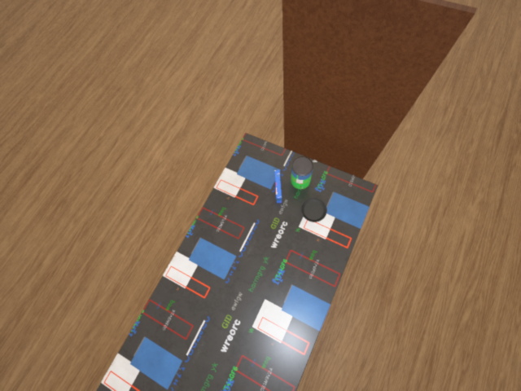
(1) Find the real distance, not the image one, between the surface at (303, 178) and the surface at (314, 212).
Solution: roughly 130 millimetres
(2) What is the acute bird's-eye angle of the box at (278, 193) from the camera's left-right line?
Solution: roughly 88°
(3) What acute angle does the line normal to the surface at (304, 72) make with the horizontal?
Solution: roughly 0°
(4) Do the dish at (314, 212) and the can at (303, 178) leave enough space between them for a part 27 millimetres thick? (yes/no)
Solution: yes
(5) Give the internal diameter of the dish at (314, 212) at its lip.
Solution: roughly 82 millimetres
